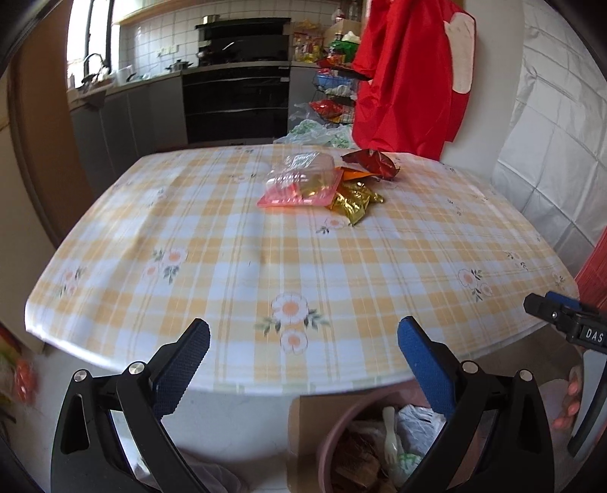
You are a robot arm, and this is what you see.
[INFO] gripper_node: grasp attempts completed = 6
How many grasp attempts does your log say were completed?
6 attempts
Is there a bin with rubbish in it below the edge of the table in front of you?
Yes, an open bin holding rubbish is below the table edge.
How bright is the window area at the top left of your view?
It is very bright and looks washed out.
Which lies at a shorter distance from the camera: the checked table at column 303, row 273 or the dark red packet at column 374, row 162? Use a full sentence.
Weighing the checked table at column 303, row 273 against the dark red packet at column 374, row 162 for camera distance, the nearer is the checked table.
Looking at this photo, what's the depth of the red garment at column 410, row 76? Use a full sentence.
The distance between the lens and the red garment at column 410, row 76 is 45.1 cm.
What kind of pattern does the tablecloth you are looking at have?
It has a yellow and white plaid pattern with printed flowers.
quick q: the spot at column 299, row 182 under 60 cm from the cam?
Yes
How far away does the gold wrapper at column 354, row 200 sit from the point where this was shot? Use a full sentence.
The distance between the lens and the gold wrapper at column 354, row 200 is 37.8 cm.
